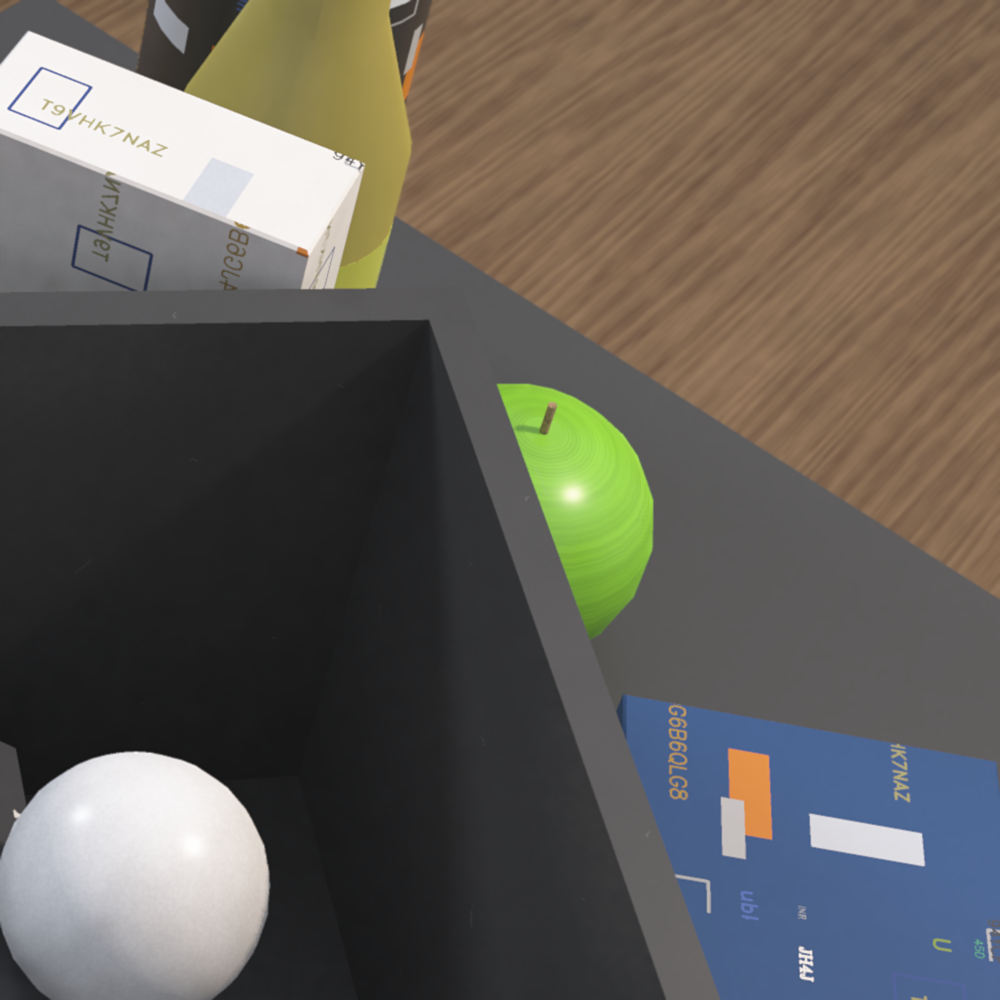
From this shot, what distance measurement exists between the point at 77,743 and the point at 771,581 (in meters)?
0.232

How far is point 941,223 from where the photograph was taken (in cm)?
257.1

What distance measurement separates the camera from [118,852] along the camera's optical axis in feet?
1.841

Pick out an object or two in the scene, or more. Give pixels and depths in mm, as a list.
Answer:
- ball [133,883]: 560 mm

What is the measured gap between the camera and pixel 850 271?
249.1cm

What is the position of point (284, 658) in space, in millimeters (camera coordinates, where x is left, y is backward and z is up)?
(54, -704, -40)

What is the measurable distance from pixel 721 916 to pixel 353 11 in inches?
9.20

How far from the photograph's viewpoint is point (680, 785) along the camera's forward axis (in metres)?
0.691

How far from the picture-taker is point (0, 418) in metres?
0.615

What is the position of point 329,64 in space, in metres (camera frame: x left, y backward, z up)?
(0.041, -0.679, 0.106)

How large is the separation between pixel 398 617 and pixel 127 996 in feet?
0.416

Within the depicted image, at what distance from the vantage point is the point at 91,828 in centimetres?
56.4

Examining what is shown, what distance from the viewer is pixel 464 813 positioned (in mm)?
616

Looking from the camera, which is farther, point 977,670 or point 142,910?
point 977,670

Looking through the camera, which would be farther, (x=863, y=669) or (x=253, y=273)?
(x=863, y=669)

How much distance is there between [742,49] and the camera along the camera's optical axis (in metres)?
2.689

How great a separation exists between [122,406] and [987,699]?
1.036ft

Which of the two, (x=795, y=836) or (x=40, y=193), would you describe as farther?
(x=795, y=836)
